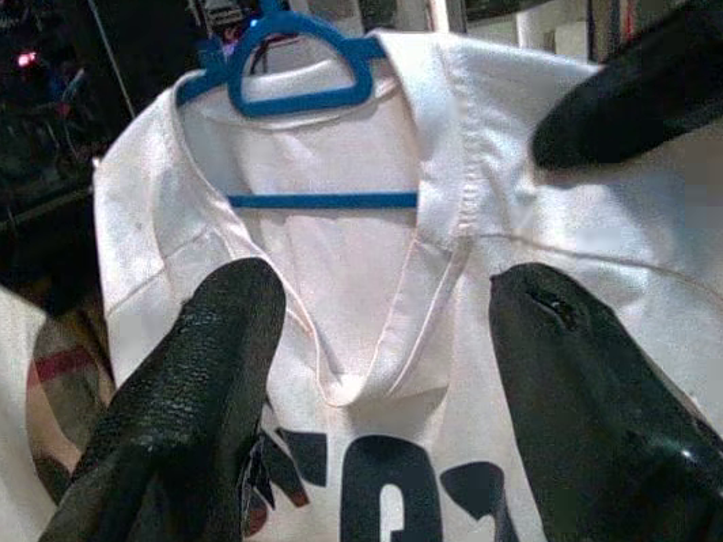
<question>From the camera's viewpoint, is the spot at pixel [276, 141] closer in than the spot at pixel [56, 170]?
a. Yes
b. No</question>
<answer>a</answer>
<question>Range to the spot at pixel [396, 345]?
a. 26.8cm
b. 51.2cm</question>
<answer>a</answer>
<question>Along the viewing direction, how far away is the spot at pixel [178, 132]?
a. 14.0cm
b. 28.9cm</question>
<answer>b</answer>
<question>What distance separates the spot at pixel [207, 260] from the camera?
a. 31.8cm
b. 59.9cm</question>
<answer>a</answer>
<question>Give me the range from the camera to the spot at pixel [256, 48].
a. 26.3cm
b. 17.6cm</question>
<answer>a</answer>
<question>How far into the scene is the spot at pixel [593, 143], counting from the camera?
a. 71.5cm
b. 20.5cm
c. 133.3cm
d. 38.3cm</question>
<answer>b</answer>
